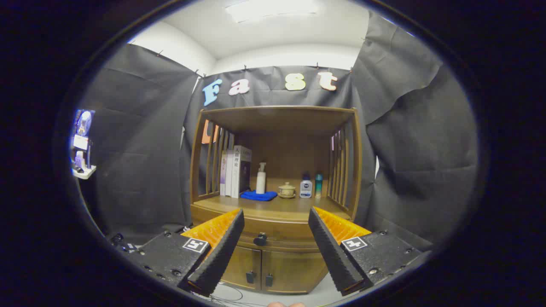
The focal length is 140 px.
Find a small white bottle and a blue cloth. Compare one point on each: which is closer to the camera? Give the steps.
Small white bottle: pixel (306, 186), depth ≈ 65.8 cm
Blue cloth: pixel (264, 197), depth ≈ 58.0 cm
Compare the depths: 58.0 < 65.8
Closer to the camera: blue cloth
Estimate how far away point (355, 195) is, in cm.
33.0
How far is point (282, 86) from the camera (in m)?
1.123
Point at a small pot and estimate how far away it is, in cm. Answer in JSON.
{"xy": [287, 191], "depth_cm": 63.0}
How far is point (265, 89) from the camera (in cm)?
114.5
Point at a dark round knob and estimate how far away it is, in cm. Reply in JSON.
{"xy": [260, 239], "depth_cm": 32.7}
